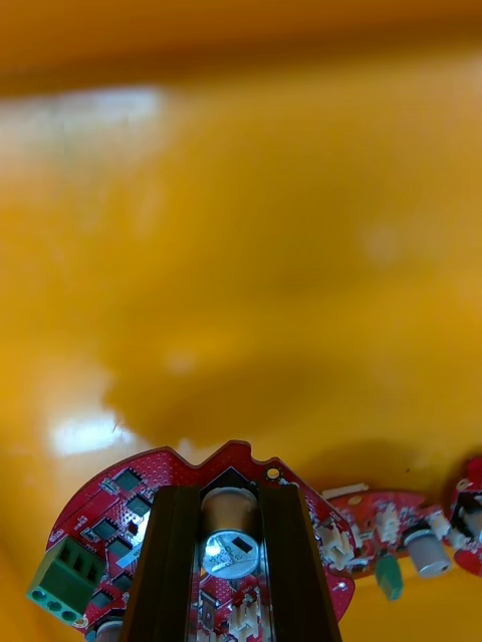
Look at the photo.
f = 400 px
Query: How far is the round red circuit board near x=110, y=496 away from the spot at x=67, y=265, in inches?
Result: 3in.
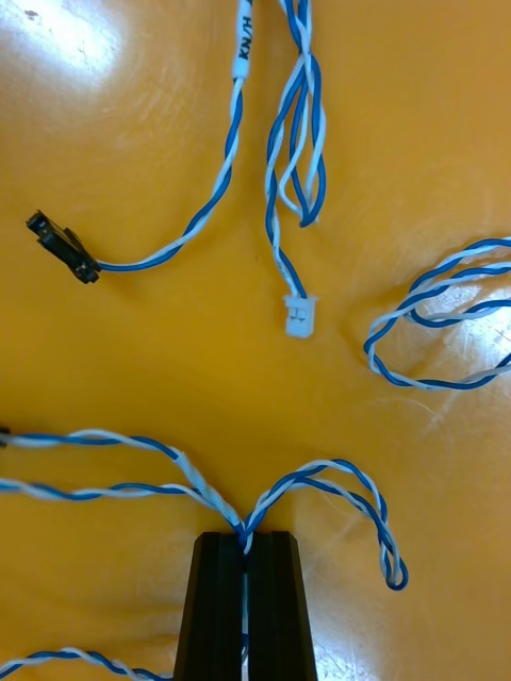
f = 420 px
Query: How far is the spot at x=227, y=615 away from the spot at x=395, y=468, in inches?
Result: 2in.
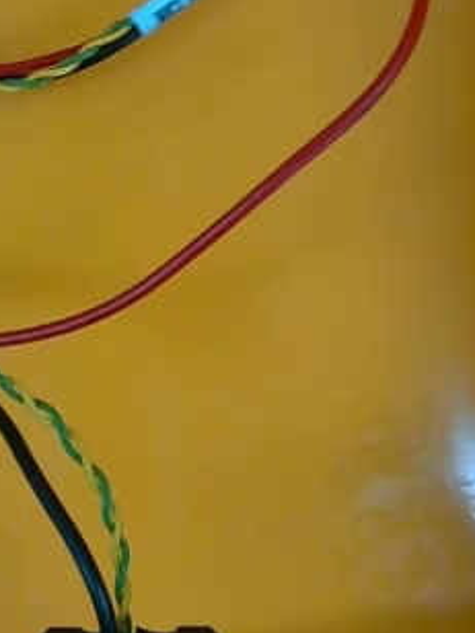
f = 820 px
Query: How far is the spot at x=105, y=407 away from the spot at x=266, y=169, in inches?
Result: 2in.
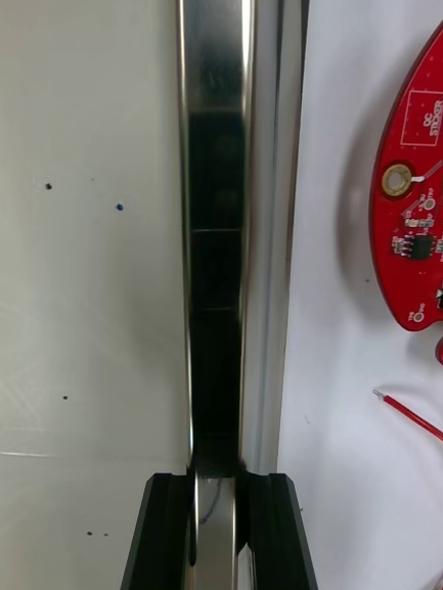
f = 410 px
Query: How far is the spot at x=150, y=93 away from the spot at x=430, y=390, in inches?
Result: 4in.
